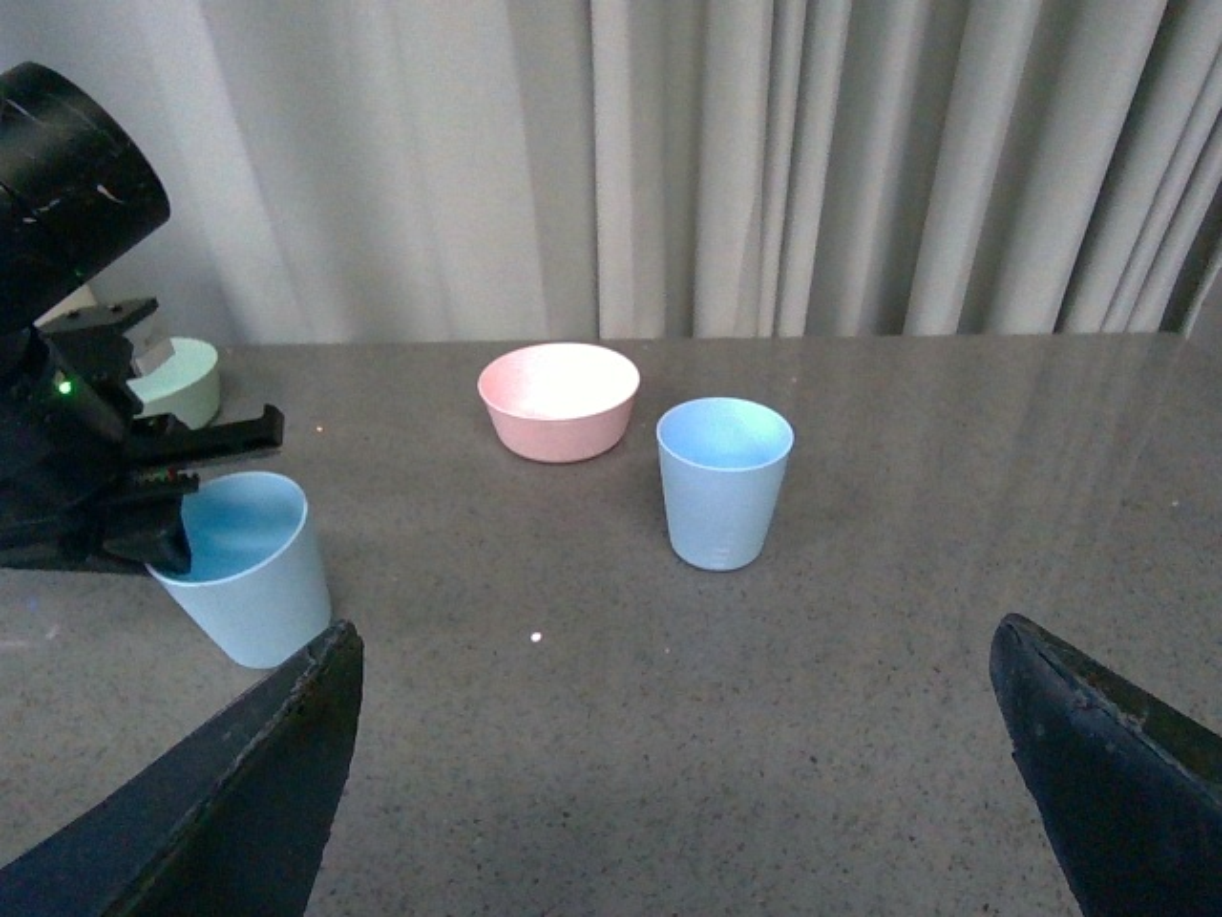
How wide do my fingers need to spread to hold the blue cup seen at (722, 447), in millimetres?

Looks like 65 millimetres.

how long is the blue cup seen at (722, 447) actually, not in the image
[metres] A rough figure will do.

Approximately 0.10 metres.

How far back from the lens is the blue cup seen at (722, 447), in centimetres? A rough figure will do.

47 centimetres or so.

